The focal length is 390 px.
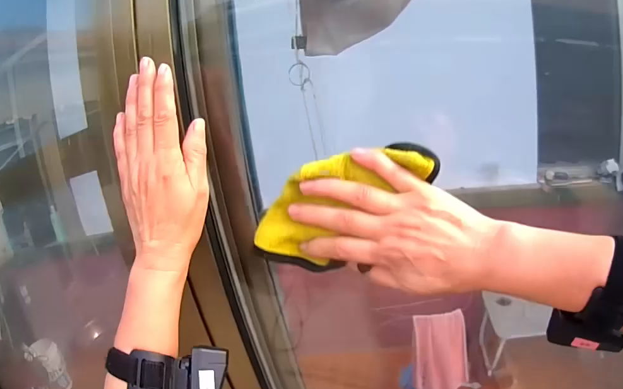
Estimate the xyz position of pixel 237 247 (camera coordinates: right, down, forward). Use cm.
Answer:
(-7.5, 5.0, 38.3)

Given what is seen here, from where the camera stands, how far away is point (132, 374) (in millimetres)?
243

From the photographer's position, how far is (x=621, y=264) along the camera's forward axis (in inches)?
8.04

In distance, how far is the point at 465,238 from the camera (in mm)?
271

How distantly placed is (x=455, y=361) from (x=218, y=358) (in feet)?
3.865

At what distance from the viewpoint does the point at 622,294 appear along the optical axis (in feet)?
0.649

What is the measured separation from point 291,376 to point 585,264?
35.2cm

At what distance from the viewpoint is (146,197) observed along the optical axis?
0.285 metres

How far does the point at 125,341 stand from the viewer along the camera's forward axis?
0.260m

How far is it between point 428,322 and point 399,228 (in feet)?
3.338

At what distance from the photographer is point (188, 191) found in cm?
29.1

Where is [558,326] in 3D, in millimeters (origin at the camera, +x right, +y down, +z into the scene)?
(201, 106, 258)

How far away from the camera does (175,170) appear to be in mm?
288

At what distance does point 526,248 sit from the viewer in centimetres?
24.6

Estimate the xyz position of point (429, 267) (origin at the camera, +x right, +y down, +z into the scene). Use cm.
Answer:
(8.9, 5.5, 28.1)
